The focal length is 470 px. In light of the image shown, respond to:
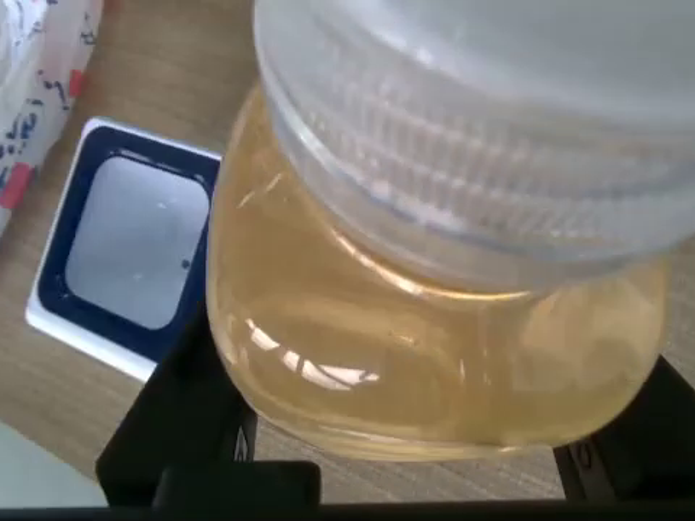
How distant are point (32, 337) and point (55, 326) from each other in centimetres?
8.5

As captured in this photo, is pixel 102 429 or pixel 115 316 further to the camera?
pixel 102 429

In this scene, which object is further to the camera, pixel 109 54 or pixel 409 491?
pixel 109 54

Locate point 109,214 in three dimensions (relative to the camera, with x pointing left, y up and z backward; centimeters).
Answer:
(10.4, 2.0, -20.6)

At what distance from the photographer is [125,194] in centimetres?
20.5

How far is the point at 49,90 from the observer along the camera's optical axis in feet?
0.862

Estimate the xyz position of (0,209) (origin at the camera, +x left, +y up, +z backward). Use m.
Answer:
(0.199, 0.030, -0.268)

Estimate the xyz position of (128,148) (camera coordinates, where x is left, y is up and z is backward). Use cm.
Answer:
(9.6, 4.9, -20.6)

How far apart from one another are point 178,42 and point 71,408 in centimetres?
23.1

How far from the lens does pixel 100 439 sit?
0.246 meters

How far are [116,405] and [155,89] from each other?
7.60 inches

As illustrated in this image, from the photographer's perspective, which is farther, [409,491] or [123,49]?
[123,49]

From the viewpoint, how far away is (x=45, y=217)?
11.48 inches

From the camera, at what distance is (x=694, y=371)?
19.8 cm

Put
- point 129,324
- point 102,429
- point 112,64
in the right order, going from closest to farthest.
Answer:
point 129,324 < point 102,429 < point 112,64

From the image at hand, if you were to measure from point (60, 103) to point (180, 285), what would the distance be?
6.53 inches

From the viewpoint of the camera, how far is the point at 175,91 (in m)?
0.294

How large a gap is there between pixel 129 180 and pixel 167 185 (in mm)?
20

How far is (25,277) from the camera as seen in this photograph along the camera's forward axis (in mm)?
281

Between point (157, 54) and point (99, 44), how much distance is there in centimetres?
4.9

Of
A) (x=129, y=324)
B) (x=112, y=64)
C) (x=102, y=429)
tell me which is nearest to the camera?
(x=129, y=324)

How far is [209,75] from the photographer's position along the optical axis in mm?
292

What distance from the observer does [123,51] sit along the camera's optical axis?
1.025 feet
